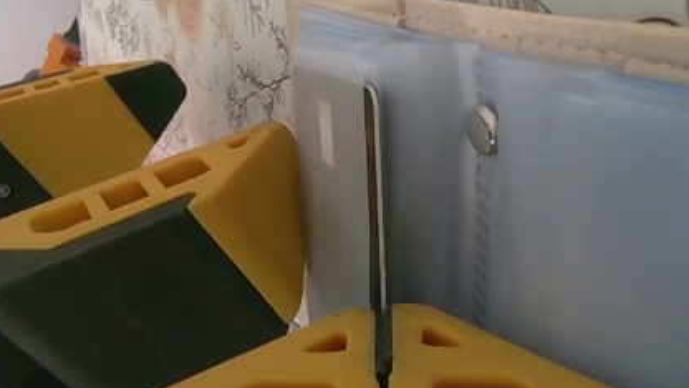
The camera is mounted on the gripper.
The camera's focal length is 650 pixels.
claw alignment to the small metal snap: right: 0.01 m and up: 0.03 m
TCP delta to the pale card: left: 0.00 m, up: 0.01 m and forward: 0.03 m
